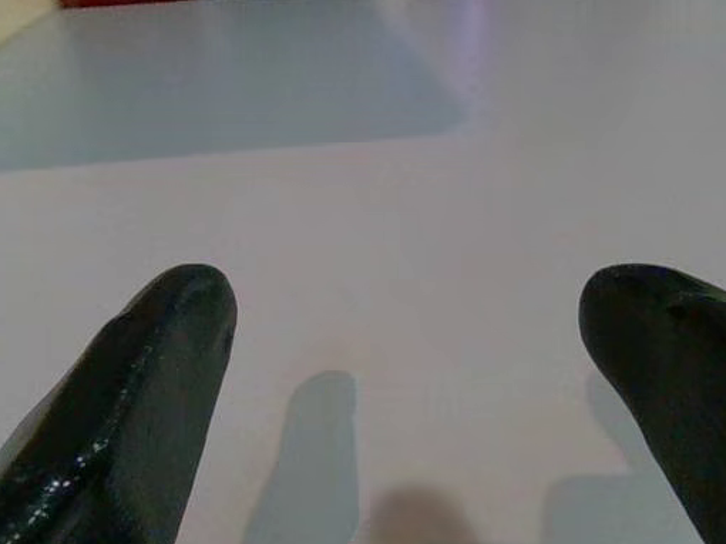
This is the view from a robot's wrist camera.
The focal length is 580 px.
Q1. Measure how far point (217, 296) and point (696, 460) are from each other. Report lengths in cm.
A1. Straight line: 7.5 centimeters.

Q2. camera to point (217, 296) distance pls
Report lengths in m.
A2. It's 0.096 meters away.

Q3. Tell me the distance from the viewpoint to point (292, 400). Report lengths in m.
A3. Close to 0.163 meters.

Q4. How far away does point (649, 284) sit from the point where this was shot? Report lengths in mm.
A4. Estimated at 88 millimeters.

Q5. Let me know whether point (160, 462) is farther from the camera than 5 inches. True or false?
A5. false

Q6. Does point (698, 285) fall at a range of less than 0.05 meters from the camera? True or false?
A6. false

